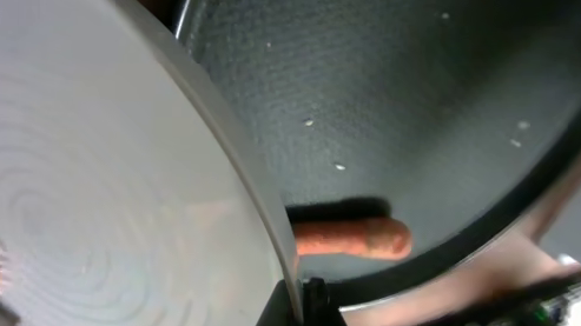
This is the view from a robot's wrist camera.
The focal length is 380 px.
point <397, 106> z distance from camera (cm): 23.9
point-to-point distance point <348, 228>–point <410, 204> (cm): 6.7
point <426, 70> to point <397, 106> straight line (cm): 2.8
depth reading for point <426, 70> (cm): 23.2
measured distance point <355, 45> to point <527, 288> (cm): 52.2
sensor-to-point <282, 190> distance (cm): 24.0
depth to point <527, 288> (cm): 54.1
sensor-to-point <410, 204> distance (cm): 30.4
